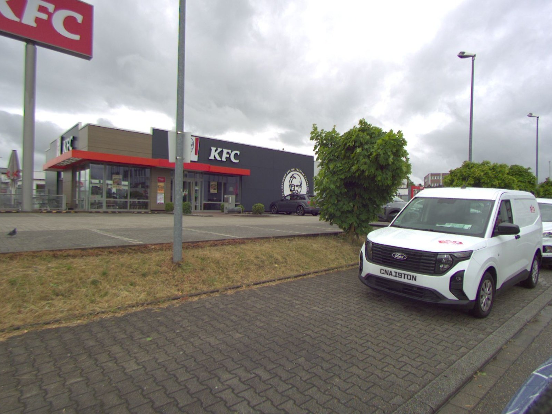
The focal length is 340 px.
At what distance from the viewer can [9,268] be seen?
437cm

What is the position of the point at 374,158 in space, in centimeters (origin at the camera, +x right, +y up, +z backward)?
(223, 107, -783)

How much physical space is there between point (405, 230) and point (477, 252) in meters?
1.05

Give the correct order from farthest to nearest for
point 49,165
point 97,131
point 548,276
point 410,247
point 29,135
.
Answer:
point 49,165 > point 97,131 > point 29,135 > point 548,276 > point 410,247

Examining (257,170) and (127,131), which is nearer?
(127,131)

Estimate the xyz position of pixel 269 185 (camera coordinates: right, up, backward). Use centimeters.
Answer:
(-58, 184, -3101)

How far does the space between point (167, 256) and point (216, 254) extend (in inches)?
36.9

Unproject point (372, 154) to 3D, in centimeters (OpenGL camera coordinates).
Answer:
(220, 117, -789)

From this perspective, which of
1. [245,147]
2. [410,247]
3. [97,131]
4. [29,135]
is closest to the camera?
[410,247]

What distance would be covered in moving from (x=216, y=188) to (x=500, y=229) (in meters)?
23.7

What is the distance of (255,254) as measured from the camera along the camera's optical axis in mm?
6835

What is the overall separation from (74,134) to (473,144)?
23997 mm

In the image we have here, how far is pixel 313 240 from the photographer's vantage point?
8.61m

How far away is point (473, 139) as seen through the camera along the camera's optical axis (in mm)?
15014

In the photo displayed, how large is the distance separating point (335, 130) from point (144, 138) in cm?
1761

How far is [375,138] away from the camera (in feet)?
26.6

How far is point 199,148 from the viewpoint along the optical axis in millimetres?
26102

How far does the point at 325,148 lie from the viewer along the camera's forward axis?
868 cm

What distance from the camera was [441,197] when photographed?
591 centimetres

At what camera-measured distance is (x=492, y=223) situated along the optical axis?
4.95 meters

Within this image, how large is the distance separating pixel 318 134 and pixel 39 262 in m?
6.81

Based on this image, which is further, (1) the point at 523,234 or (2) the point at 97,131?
(2) the point at 97,131

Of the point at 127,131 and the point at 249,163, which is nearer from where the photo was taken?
the point at 127,131
